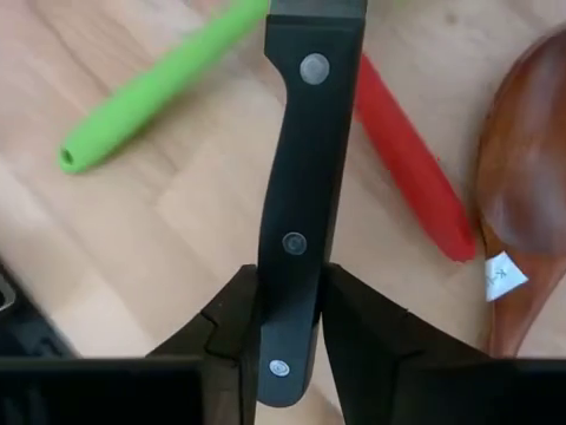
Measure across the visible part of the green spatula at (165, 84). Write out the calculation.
Actual size ≈ 1.4 cm
Edges: (151, 67), (175, 96)
Size in pixels = √((175 - 151)² + (96 - 67)²) = 38 px
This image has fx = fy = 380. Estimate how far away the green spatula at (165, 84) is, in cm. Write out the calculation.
Distance = focal length · actual size / size in pixels = 380 · 1.4 / 38 = 14.0 cm
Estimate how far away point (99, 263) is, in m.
0.183
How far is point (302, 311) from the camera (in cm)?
9.8
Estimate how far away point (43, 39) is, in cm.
17.2
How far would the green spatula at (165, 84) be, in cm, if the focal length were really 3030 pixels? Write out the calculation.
Distance = focal length · actual size / size in pixels = 3030 · 1.4 / 38 = 111.6 cm
